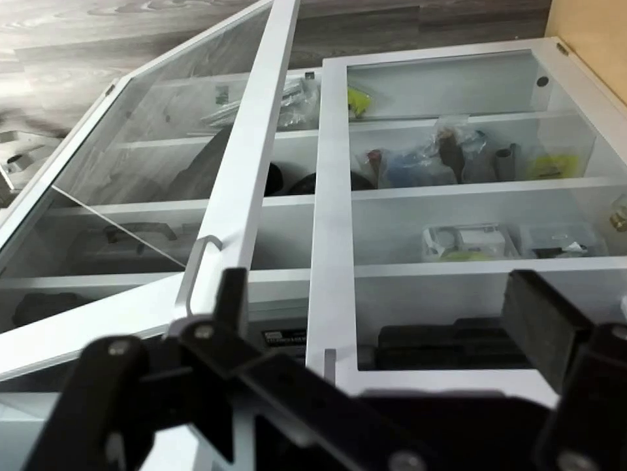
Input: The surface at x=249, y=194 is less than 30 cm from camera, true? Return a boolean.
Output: False
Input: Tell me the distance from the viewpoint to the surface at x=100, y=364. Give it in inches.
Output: 4 in.
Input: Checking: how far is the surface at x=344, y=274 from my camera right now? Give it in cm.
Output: 70 cm.
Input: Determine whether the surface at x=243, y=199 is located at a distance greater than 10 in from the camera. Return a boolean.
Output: True
